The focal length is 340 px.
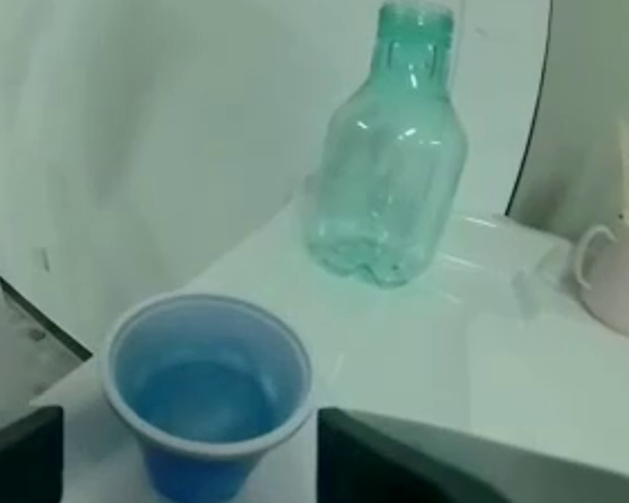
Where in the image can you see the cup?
(212,403)

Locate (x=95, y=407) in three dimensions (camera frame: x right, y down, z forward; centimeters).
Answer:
(-9.7, 7.7, 12.9)

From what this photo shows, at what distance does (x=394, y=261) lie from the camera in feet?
1.062

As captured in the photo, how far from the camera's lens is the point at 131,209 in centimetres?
62.3

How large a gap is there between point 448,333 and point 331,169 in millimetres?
182

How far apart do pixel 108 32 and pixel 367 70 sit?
1.562 feet

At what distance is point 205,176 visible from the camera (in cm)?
53.7

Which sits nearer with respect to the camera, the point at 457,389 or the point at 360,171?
the point at 457,389

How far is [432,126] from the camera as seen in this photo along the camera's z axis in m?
0.284

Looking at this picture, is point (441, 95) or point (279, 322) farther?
point (441, 95)

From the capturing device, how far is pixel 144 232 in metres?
0.634

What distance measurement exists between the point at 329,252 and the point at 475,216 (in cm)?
19.7

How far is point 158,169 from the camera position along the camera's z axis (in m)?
0.563

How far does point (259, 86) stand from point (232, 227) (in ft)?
0.754

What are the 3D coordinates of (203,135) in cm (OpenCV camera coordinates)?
(-17.0, -19.0, 51.1)

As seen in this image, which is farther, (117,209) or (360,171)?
(117,209)

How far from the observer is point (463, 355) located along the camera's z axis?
0.912 feet

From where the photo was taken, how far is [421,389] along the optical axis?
23.5 cm
